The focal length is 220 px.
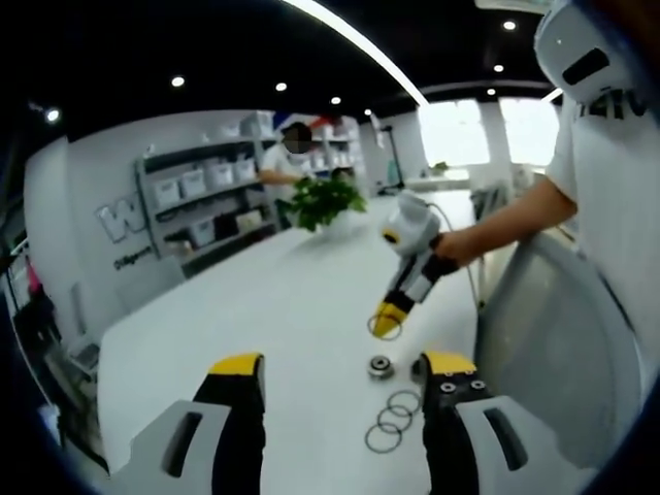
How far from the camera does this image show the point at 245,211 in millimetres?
2809

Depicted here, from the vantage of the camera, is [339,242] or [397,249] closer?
[397,249]

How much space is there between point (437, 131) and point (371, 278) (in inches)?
193.40

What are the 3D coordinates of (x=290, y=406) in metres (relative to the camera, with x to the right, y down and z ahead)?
(-0.070, 0.227, 0.263)

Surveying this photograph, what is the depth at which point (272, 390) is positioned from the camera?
29.8 centimetres

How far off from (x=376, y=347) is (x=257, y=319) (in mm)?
316

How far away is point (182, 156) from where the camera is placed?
1.729 m

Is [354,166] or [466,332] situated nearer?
[466,332]

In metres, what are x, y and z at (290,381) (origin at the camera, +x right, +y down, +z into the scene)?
(-0.078, 0.210, 0.314)

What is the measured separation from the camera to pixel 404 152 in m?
4.598

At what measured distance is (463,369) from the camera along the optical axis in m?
0.078

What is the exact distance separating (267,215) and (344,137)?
2242 mm

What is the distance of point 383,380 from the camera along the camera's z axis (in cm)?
28.3

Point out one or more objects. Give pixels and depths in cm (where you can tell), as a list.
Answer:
- green plant [321, 198]: 89.1 cm
- rings [389, 421]
- wheel [381, 366]: 28.8 cm

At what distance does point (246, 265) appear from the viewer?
953mm

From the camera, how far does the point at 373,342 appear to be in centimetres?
36.5

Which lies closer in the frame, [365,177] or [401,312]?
[401,312]

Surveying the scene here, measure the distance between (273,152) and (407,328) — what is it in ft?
5.388
